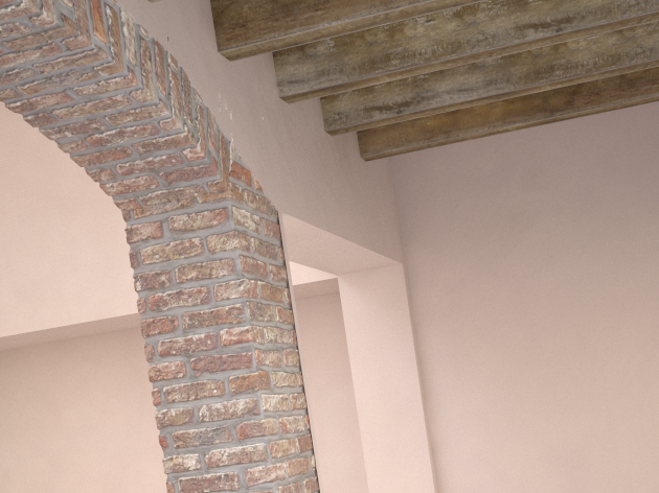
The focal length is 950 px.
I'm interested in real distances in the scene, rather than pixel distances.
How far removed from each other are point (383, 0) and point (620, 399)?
2.71 metres

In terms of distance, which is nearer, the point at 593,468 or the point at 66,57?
the point at 66,57

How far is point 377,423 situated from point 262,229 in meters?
2.16

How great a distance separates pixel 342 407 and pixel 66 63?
3.86 metres

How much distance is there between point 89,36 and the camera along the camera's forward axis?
2.63m

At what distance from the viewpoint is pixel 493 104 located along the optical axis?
4.75 meters

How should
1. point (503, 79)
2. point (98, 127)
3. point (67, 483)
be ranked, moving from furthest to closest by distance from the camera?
point (67, 483) → point (503, 79) → point (98, 127)

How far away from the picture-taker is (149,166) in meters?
3.20

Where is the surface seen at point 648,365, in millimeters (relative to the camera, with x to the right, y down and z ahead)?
(1704, 610, 4961)

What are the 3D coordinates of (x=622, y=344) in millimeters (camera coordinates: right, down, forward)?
(1576, 503, 5019)

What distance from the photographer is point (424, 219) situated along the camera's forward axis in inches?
215

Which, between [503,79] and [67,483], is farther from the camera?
[67,483]

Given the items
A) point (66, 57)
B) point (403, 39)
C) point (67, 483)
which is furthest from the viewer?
point (67, 483)

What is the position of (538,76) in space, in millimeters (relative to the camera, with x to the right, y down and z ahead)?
(875, -694, 4158)

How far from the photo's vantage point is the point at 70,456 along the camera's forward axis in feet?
22.3

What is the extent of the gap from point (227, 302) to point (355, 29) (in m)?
0.99

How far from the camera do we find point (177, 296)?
330cm

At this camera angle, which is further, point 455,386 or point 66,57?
point 455,386

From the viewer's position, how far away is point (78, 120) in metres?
3.01

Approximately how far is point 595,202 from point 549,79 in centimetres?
123

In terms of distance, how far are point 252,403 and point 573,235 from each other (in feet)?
8.61

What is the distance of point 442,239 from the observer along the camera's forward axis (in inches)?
213

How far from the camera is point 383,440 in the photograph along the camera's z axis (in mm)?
5305
